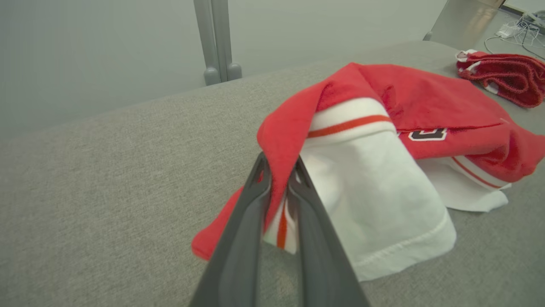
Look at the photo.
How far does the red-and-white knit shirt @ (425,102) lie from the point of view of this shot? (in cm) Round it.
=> The camera is 17 centimetres from the red-and-white knit shirt @ (425,102).
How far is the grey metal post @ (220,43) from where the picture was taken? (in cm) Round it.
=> Around 54 centimetres.
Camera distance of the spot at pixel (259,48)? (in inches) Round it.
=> It's 24 inches away.
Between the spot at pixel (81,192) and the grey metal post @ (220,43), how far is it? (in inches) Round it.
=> They're about 19 inches apart.
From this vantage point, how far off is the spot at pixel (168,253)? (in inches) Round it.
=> I'd say 6 inches.
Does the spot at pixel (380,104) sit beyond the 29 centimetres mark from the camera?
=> no
